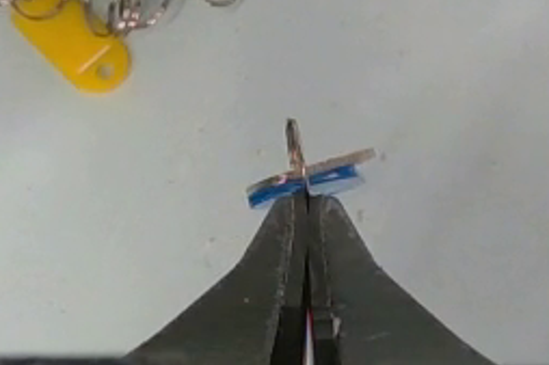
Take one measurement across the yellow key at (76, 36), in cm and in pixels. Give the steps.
Physical span ~ 2.1 cm
Edges: (51, 62), (94, 19)
Span in pixels = sqrt((94 - 51)**2 + (62 - 19)**2) = 61 px
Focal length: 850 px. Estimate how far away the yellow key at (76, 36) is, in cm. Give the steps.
Depth = focal length * physical span / span in pixels = 850 * 2.1 / 61 = 29.3 cm
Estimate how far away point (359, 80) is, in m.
0.284
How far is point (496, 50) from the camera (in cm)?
28.1
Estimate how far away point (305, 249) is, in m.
0.115
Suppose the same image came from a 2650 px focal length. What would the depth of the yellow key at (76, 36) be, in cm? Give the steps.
Depth = focal length * physical span / span in pixels = 2650 * 2.1 / 61 = 91.2 cm
